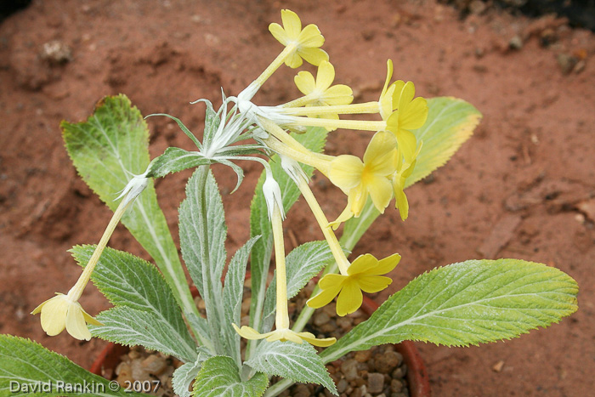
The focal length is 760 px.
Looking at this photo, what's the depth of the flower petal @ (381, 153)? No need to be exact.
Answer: 15cm.
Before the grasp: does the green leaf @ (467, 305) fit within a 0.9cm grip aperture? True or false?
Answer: false
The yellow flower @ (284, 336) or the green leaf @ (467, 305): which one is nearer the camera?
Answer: The yellow flower, I think.
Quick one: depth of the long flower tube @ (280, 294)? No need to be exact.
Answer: Estimated at 17cm.
